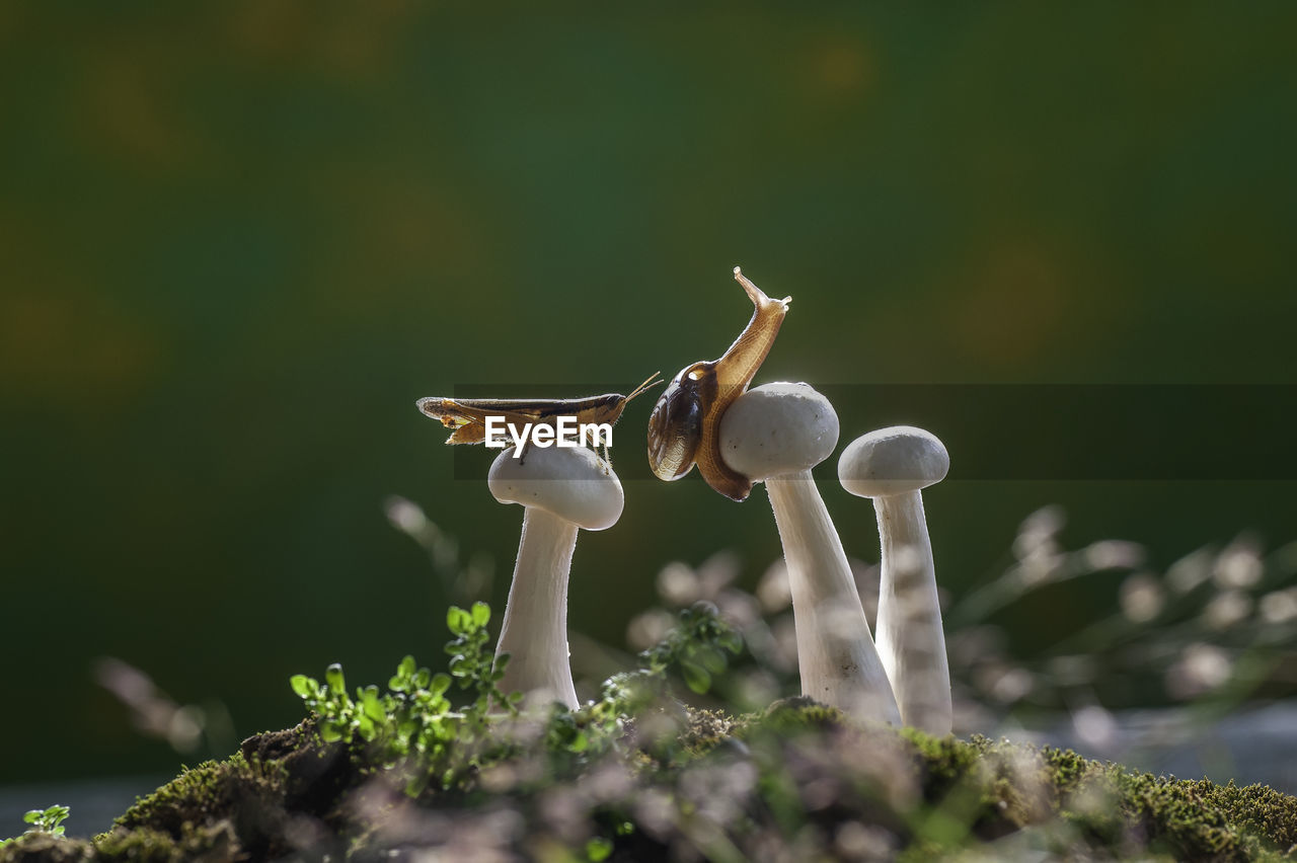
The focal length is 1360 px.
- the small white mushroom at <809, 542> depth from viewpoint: 15 centimeters
